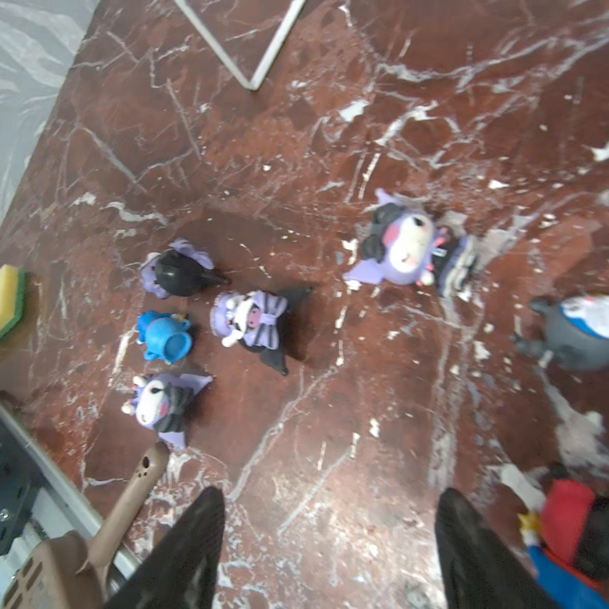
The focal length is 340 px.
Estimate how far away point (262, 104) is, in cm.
29.9
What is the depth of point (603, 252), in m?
0.160
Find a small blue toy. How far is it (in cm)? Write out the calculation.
Position in the image: (163, 331)
Edge pixels: (161, 358), (167, 313)
Size in pixels = √((167 − 161)² + (358 − 313)²) = 45 px
Actual size ≈ 3.2 cm
Distance = focal length × actual size ÷ size in pixels = 340 × 3.2 ÷ 45 = 24.2 cm
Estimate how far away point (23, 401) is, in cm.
36.5
